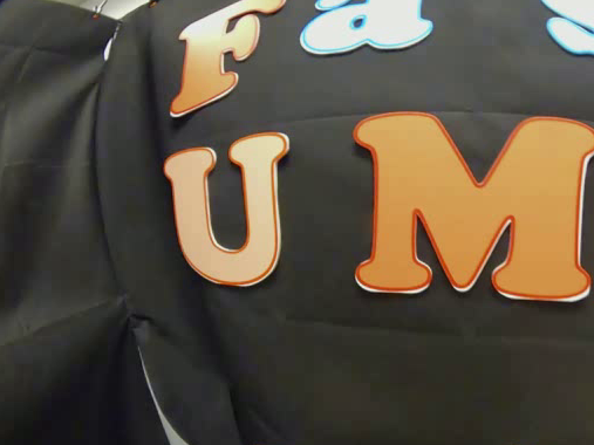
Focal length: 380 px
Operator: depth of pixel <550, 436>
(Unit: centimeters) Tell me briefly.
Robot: Seen from the camera, pixel <550, 436> lies at a depth of 43.3 cm.
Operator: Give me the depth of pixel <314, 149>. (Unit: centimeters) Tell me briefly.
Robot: In camera coordinates, pixel <314, 149> has a depth of 61.4 cm.
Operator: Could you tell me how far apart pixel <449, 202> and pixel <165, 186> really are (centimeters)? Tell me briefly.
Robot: Measured in 3D, the distance from pixel <449, 202> to pixel <165, 186> is 63.7 cm.
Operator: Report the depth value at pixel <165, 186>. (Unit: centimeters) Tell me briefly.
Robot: Seen from the camera, pixel <165, 186> lies at a depth of 85.7 cm.
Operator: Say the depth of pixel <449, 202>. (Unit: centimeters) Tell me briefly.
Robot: Pixel <449, 202> sits 51.3 cm from the camera.
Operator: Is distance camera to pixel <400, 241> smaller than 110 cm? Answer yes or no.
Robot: yes
